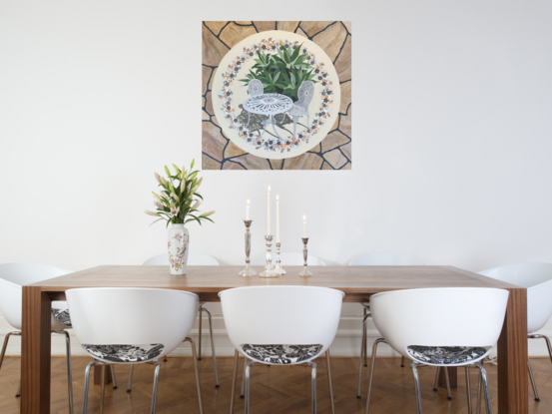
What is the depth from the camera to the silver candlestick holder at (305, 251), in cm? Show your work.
Edge pixels: (302, 237), (306, 276)
True size across the view: about 20.5 cm
Size in pixels = sqrt((306 - 302)^2 + (276 - 237)^2) = 39 px
Focal length: about 380 px
Distance from the camera = focal length * true size / size in pixels = 380 * 20.5 / 39 = 199.7 cm
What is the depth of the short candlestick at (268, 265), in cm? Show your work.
Edge pixels: (264, 235), (272, 277)
True size across the view: about 22.0 cm
Size in pixels = sqrt((272 - 264)^2 + (277 - 235)^2) = 43 px
Distance from the camera = focal length * true size / size in pixels = 380 * 22.0 / 43 = 194.4 cm
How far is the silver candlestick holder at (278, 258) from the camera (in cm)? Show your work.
Edge pixels: (276, 242), (283, 274)
True size across the view: about 17.8 cm
Size in pixels = sqrt((283 - 276)^2 + (274 - 242)^2) = 33 px
Distance from the camera = focal length * true size / size in pixels = 380 * 17.8 / 33 = 205.0 cm
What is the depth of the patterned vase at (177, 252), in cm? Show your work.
Edge pixels: (177, 223), (177, 274)
True size across the view: about 26.1 cm
Size in pixels = 274 - 223 = 51 px
Distance from the camera = focal length * true size / size in pixels = 380 * 26.1 / 51 = 194.5 cm
